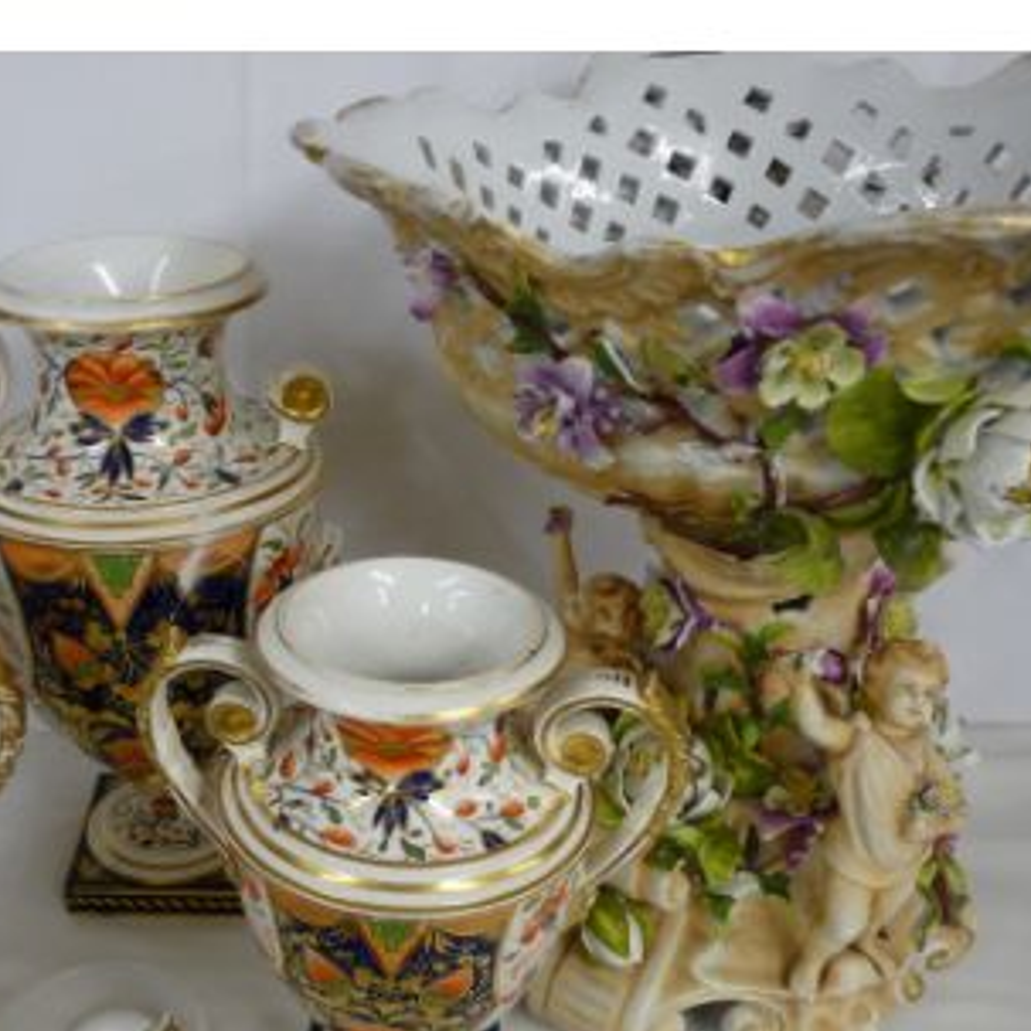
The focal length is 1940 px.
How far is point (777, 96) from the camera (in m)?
0.669
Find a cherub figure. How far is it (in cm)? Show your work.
Pixel: (876, 801)
Endpoints: (814, 995), (906, 641)
Size in pixels = √((906 - 814)² + (995 - 641)²) = 366 px
True size ≈ 11.5 cm
Distance from the camera = focal length × true size / size in pixels = 1940 × 11.5 / 366 = 61.0 cm
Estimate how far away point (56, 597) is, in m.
0.632
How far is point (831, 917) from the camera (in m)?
0.628
